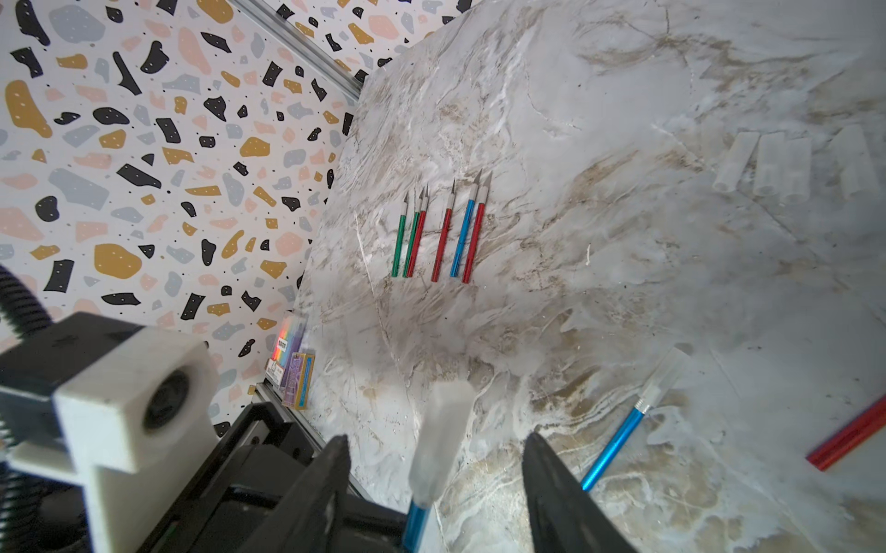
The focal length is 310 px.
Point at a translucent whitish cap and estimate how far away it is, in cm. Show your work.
Location: (675, 361)
Opposite edges: (640, 410), (685, 346)
Apparent size = sqrt((685 - 640)^2 + (410 - 346)^2) = 78 px
Actual size ≈ 5.1 cm
Depth = focal length * actual size / apparent size = 310 * 5.1 / 78 = 20.3 cm
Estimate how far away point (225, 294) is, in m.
0.68
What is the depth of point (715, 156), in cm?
23.2
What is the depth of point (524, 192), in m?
0.34
